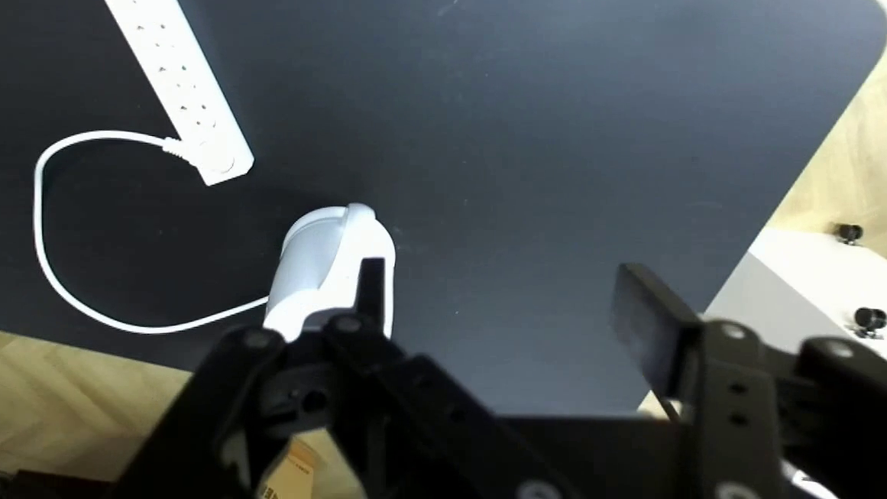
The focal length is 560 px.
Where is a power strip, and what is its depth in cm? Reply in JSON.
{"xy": [151, 43], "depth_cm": 55.8}
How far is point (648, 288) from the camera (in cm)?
14.5
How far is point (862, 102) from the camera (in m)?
1.350
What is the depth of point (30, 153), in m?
0.612
